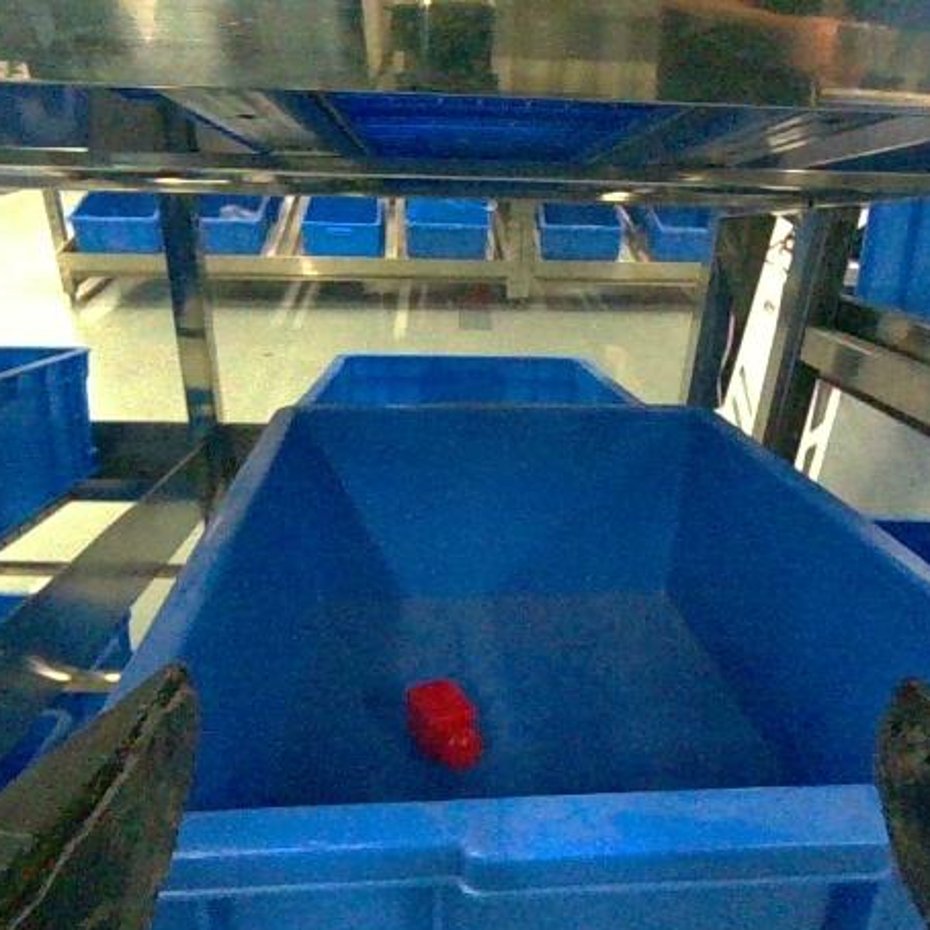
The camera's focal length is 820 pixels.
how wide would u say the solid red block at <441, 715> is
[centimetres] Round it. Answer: 4 cm.
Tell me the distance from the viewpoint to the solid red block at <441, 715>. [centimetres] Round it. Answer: 50 cm.
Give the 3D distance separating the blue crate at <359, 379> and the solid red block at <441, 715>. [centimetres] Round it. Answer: 65 cm.
